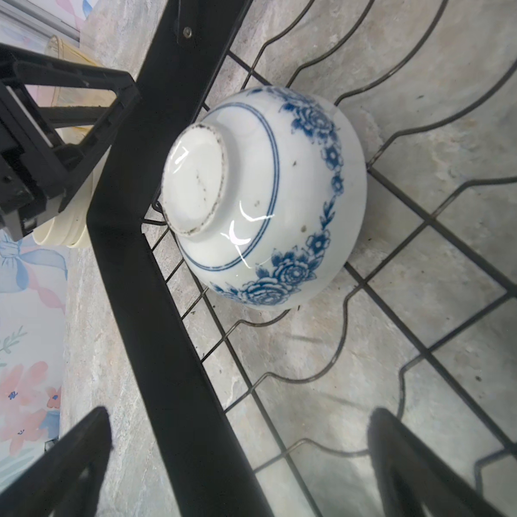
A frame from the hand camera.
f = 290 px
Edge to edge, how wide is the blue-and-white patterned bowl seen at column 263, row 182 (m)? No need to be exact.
0.09 meters.
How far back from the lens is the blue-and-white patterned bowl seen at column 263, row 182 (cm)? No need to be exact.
11 centimeters.
